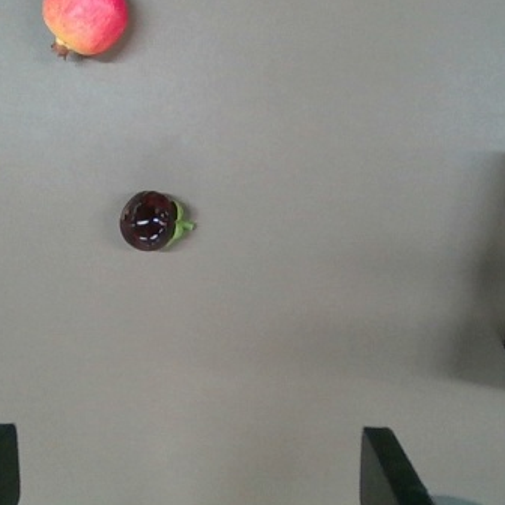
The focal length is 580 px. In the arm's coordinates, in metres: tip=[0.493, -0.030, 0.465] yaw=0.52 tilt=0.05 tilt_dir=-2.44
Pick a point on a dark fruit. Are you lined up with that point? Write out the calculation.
Dark fruit: pixel (149, 220)
Going straight down, the gripper lands at: (239, 253)
Offset right in the picture ≈ -0.087 m
Offset up in the picture ≈ 0.039 m
Picture right, in the arm's axes = (cos(yaw), sin(yaw)) = (cos(0.52), sin(0.52)) = (0.868, 0.497)
Picture up, in the arm's axes = (-sin(yaw), cos(yaw)) = (-0.497, 0.868)
Move = offset right × picture right + offset up × picture up = -0.087 × (0.868, 0.497) + 0.039 × (-0.497, 0.868) = (-0.095, -0.009) m
New position = tip + move = (0.493, -0.030) + (-0.095, -0.009) = (0.398, -0.039) m
Length of the move = √((-0.095)² + (-0.009)²) = 0.095 m
Lined up (within 0.02 m)? 0.095 ≥ 0.02, so no
